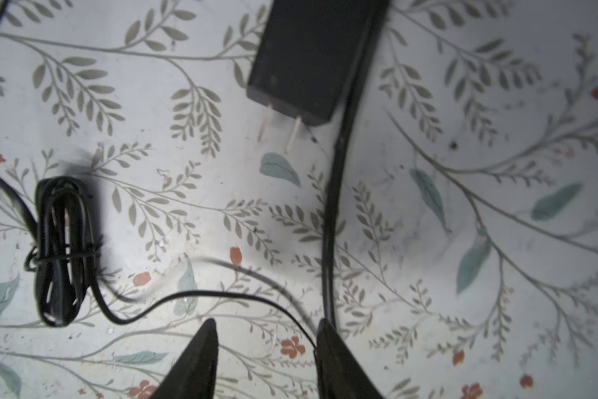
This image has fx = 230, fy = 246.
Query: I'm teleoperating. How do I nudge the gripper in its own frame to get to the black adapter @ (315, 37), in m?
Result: right by 0.018 m, then up by 0.099 m, then forward by 0.034 m
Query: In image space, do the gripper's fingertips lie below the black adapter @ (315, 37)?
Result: yep
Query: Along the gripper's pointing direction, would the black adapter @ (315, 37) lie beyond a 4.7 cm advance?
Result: nope
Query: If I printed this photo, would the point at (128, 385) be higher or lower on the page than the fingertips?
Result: lower
